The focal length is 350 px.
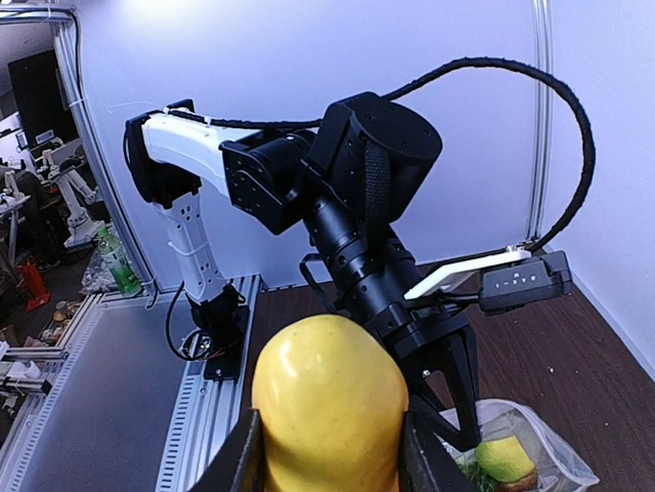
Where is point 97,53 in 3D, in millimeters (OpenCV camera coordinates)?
(-494, -398, 538)

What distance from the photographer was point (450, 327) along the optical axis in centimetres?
19.6

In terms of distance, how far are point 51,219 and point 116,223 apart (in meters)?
3.205

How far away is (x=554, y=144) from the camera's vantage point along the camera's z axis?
26.52 inches

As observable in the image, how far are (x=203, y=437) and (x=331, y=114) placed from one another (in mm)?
524

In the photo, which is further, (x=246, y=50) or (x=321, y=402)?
(x=246, y=50)

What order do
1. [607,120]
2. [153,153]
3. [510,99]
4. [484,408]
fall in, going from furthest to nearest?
[510,99] → [607,120] → [153,153] → [484,408]

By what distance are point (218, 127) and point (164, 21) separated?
0.436m

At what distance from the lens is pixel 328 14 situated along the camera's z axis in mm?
552

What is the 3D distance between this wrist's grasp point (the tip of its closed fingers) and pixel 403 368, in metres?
0.119

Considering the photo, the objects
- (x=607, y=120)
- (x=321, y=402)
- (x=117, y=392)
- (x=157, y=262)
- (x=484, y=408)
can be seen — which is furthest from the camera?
(x=157, y=262)

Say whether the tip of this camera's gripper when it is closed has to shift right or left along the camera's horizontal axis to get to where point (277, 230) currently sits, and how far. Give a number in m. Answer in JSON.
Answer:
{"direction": "left", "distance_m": 0.043}

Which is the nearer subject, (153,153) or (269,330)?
(153,153)

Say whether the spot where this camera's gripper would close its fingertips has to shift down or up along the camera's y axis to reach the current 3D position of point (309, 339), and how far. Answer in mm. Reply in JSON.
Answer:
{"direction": "up", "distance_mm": 30}

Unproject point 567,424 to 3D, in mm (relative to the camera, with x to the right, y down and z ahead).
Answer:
(350, 270, 386)

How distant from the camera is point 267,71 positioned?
60.3 cm

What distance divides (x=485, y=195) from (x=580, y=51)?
407mm

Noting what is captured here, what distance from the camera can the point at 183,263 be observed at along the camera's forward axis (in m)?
0.507

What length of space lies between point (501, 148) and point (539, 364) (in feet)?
1.593

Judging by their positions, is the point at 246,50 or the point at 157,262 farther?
the point at 157,262

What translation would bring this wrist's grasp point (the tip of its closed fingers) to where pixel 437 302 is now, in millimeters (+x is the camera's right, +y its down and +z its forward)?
(62, -19, 111)

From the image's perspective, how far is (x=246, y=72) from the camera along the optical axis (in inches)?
23.67

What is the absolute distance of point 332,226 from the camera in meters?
0.245

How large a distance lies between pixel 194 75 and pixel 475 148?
2.023 feet

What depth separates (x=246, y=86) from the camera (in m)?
0.616

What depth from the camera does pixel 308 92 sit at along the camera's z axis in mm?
632

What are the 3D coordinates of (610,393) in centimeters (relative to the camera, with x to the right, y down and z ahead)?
(45.0, 24.2, 40.0)
